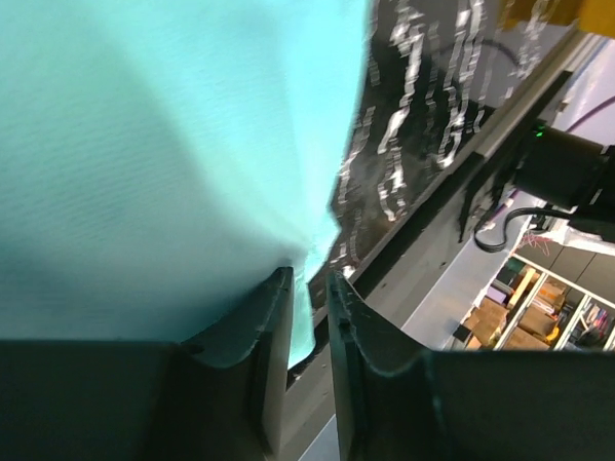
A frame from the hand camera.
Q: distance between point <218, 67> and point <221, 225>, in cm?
5 cm
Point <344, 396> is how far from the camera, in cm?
9 cm
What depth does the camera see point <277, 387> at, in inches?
4 in
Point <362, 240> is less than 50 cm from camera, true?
yep
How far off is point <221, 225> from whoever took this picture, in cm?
12 cm
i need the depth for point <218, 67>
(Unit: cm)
10 cm
